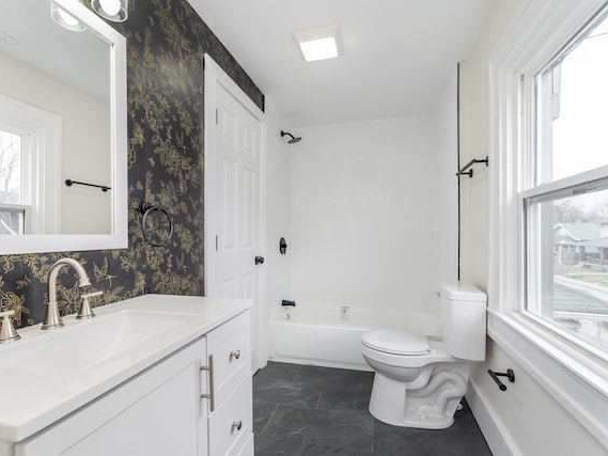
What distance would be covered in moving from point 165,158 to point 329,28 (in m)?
1.20

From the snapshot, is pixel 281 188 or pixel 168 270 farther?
pixel 281 188

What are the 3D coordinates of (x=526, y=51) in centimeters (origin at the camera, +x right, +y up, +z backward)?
(96, 76, -143)

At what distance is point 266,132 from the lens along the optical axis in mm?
2728

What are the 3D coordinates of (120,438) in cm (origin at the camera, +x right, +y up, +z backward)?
(-37, -43, -64)

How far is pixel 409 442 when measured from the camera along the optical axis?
68.8 inches

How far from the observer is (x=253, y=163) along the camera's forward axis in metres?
2.53

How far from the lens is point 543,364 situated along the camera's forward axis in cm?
117

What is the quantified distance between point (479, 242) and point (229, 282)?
1.56m

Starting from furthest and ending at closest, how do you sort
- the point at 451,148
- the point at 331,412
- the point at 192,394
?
the point at 451,148, the point at 331,412, the point at 192,394

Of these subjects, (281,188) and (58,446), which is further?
(281,188)

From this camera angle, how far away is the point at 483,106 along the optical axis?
1.89 meters

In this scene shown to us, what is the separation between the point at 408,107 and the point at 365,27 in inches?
54.3

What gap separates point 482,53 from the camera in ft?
6.31

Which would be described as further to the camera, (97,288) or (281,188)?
(281,188)

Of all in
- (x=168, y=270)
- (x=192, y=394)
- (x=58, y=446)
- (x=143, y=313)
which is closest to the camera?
(x=58, y=446)

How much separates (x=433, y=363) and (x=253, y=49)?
7.38ft

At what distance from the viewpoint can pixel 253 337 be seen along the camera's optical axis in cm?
254

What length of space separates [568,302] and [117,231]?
172cm

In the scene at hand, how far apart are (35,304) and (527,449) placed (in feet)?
6.12

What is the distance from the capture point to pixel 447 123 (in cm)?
268

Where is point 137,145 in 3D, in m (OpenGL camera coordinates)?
(-0.69, 0.34, -1.31)

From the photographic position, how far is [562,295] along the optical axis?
50.4 inches
